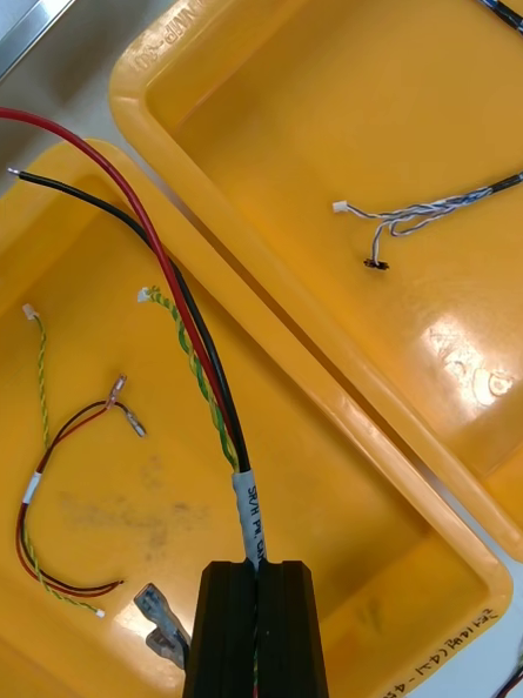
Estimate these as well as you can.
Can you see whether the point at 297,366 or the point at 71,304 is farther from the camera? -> The point at 71,304
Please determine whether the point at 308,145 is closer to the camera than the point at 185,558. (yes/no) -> Yes
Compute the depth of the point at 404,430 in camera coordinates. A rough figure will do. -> 9 inches
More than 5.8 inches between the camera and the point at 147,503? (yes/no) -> Yes
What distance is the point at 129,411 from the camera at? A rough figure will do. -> 11 inches
